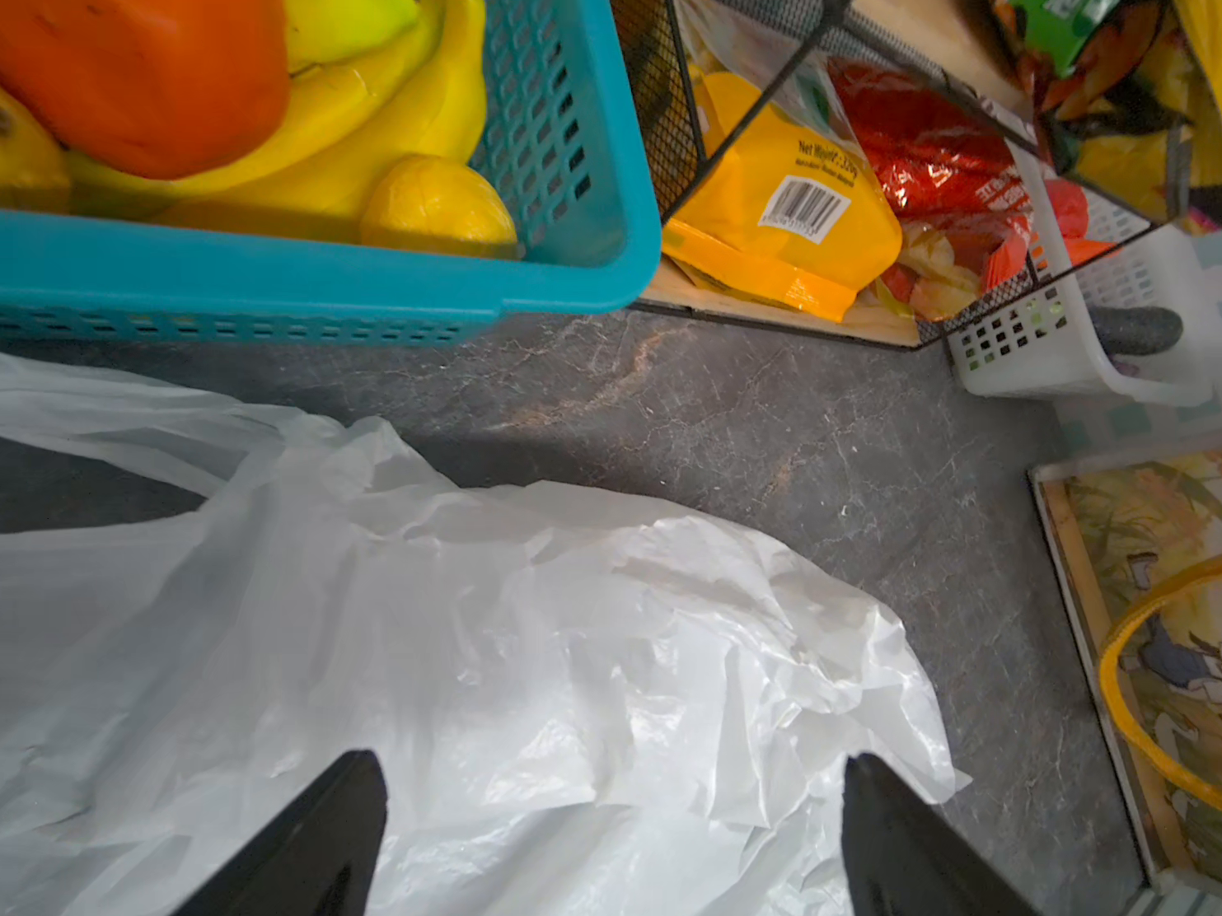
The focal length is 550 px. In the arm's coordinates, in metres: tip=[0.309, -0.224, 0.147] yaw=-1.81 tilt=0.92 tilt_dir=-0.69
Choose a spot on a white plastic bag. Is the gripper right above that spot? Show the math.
White plastic bag: at (611, 685)
Where the gripper would land: (455, 741)
Error right in the image ≈ 0.048 m
Error up in the image ≈ 0.016 m
Image right, in the arm's axes = (cos(yaw), sin(yaw)) = (cos(-1.81), sin(-1.81)) = (-0.237, -0.972)
Image up, in the arm's axes = (-sin(yaw), cos(yaw)) = (0.972, -0.237)
Move = error right · image right + error up · image up = 0.048 · (-0.237, -0.972) + 0.016 · (0.972, -0.237) = (0.004, -0.050) m
Target = tip + move = (0.309, -0.224) + (0.004, -0.050) = (0.313, -0.274) m
Distance to move = √(0.004² + (-0.050)²) = 0.050 m
Lined up (within 0.02 m)? 0.050 ≥ 0.02, so no
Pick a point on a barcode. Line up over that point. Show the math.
Barcode: at (804, 208)
Where the gripper would land: (455, 741)
Error right in the image ≈ 0.131 m
Error up in the image ≈ 0.210 m
Image right, in the arm's axes = (cos(yaw), sin(yaw)) = (cos(-1.81), sin(-1.81)) = (-0.237, -0.972)
Image up, in the arm's axes = (-sin(yaw), cos(yaw)) = (0.972, -0.237)
Move = error right · image right + error up · image up = 0.131 · (-0.237, -0.972) + 0.210 · (0.972, -0.237) = (0.173, -0.177) m
Target = tip + move = (0.309, -0.224) + (0.173, -0.177) = (0.482, -0.401) m
Distance to move = √(0.173² + (-0.177)²) = 0.248 m
Lined up to begin with (within 0.02 m)? 0.248 ≥ 0.02, so no
